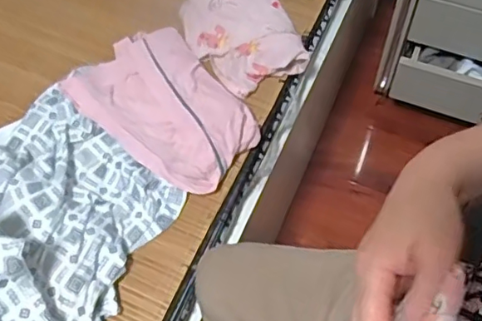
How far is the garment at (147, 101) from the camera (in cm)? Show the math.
Opposite edges: (86, 65), (213, 193)
Real span: about 26.8 cm
Span in the image = sqrt((213 - 86)^2 + (193 - 65)^2) = 180 px
Focal length: about 550 px
Distance = focal length * real span / span in the image = 550 * 26.8 / 180 = 81.9 cm
